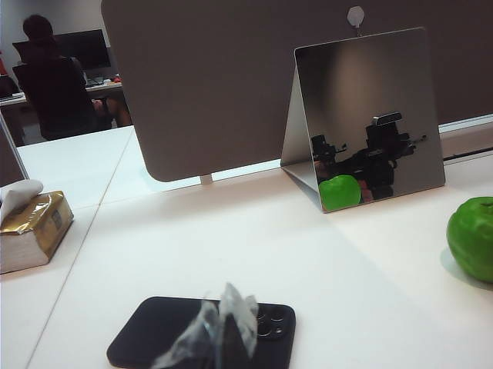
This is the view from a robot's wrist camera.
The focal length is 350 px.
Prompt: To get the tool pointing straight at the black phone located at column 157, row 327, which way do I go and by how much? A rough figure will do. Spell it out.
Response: eight centimetres left; twenty centimetres down

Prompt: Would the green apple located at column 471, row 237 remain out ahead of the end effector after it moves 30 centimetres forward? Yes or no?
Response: no

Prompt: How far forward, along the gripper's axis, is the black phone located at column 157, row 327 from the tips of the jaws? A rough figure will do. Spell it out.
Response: sixteen centimetres

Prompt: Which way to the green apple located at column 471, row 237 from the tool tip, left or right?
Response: right

